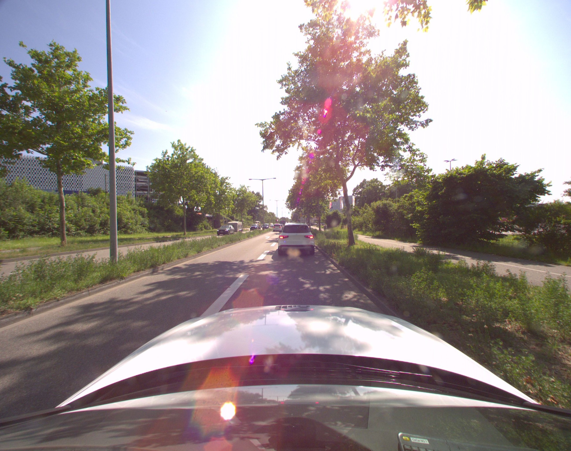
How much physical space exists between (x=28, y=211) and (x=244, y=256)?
28698 millimetres

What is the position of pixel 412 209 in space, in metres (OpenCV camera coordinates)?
(9.14, -1.11, 15.85)

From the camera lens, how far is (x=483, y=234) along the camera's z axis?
1281 cm

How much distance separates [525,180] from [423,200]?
209 inches

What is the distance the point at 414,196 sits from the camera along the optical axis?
1753 cm

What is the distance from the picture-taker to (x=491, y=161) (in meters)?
12.8

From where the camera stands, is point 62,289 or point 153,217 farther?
point 153,217

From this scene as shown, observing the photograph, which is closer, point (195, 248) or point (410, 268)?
point (410, 268)

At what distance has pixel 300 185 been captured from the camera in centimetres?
2872

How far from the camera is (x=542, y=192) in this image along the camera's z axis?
39.5 feet

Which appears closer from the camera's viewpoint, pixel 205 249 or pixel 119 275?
pixel 119 275

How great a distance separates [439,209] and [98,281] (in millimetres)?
16598

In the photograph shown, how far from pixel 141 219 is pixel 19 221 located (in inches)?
721

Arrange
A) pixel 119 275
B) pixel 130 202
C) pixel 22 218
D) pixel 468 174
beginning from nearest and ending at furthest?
pixel 119 275 → pixel 468 174 → pixel 22 218 → pixel 130 202

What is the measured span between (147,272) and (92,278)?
5.08ft

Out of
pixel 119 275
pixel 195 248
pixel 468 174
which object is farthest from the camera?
pixel 468 174

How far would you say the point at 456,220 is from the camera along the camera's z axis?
42.4ft

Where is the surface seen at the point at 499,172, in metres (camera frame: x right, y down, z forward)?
(11.20, -2.73, 11.40)

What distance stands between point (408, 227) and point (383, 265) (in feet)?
55.5

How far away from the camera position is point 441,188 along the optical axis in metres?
12.9

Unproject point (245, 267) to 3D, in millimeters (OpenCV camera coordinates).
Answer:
(-1557, 1521, 7605)

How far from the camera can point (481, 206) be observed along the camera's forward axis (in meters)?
12.8

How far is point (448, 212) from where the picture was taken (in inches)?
553
